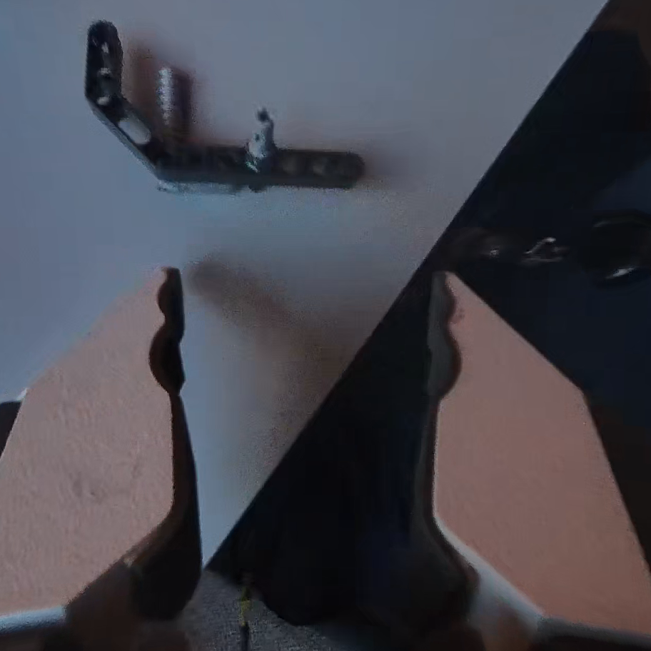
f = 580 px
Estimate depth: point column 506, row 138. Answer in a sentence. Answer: From the lens, point column 506, row 138 is about 7.0 in away.
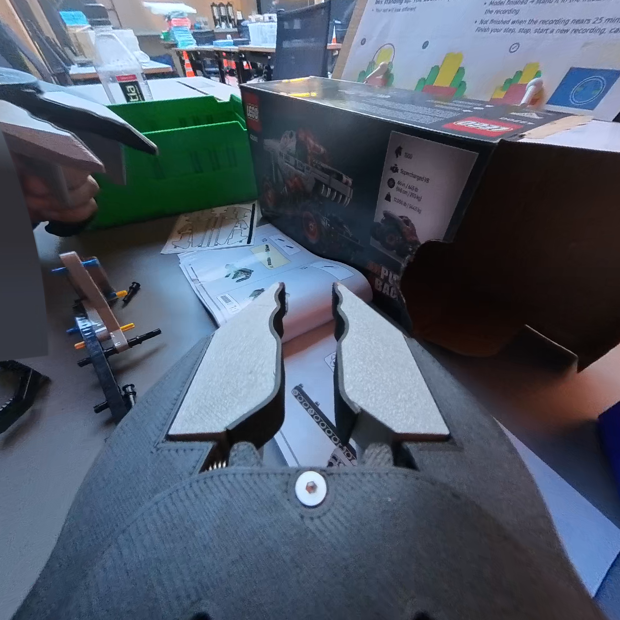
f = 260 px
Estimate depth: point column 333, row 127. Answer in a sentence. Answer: From the lens, point column 333, row 127 is about 7.3 in away.
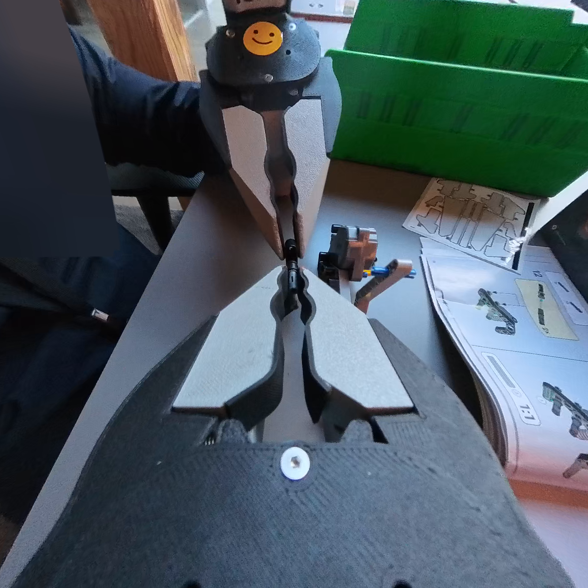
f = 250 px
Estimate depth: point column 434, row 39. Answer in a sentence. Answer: From the lens, point column 434, row 39 is about 12.9 in away.
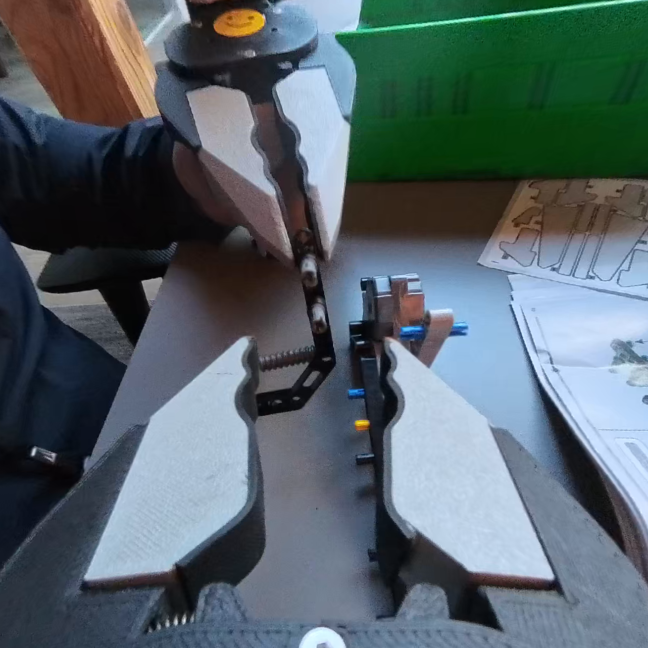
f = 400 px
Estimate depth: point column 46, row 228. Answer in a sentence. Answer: From the lens, point column 46, row 228 is about 13.5 in away.
